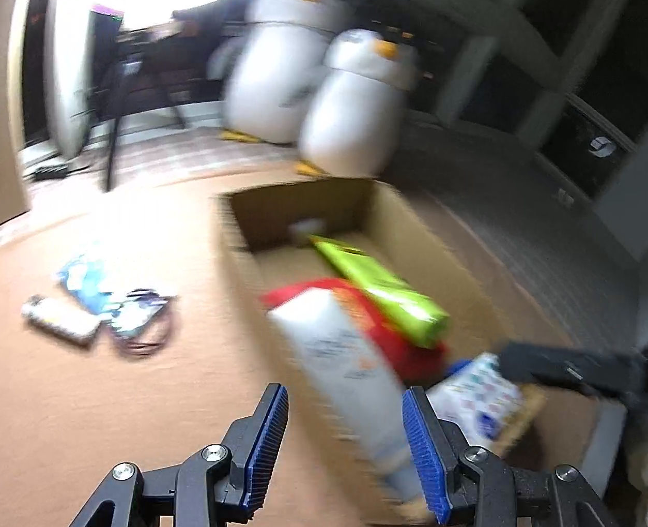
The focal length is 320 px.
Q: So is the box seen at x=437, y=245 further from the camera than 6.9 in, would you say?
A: yes
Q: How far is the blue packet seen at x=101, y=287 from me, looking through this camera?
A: 21.8 cm
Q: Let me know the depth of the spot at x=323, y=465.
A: 17.9 cm
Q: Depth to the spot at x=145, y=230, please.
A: 28.1 cm
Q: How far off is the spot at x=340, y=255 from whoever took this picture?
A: 26.2 cm
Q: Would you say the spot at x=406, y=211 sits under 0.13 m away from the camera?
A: no
